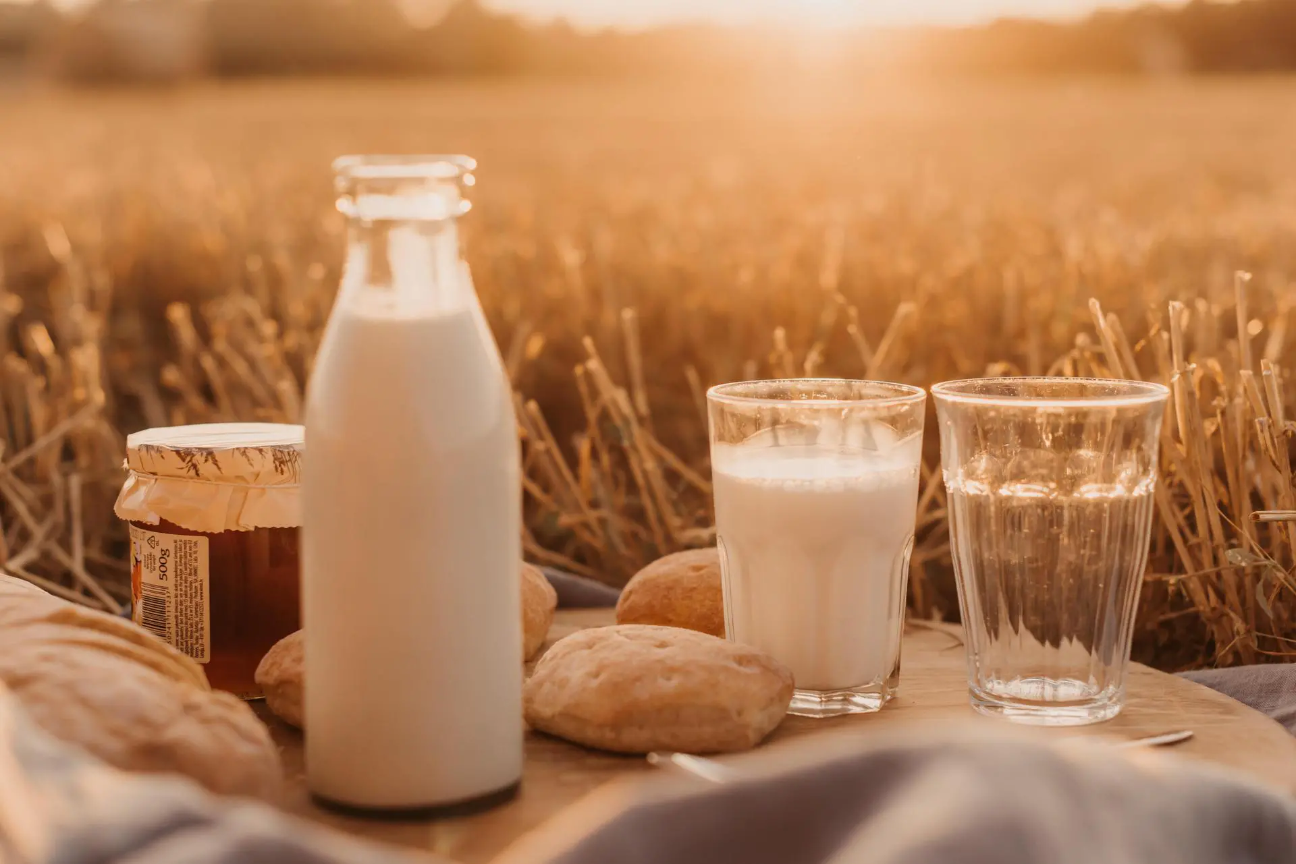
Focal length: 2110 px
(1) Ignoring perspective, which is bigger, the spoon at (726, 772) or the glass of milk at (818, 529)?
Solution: spoon
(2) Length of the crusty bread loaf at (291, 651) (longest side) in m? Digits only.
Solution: 0.119
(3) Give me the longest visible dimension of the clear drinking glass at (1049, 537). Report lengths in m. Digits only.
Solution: 0.132
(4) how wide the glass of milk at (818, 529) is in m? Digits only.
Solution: 0.077
